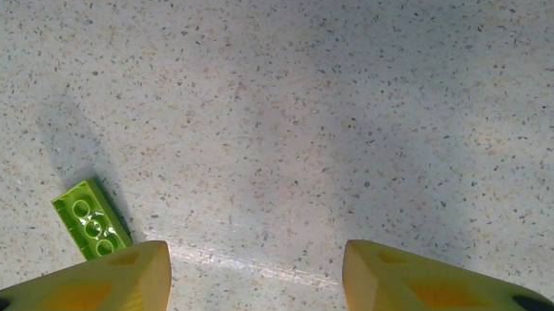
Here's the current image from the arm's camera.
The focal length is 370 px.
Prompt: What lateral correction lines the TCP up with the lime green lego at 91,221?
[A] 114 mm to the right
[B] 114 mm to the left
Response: B

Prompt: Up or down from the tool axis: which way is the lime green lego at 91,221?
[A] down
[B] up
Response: A

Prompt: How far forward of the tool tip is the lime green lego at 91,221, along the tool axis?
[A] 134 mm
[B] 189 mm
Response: A

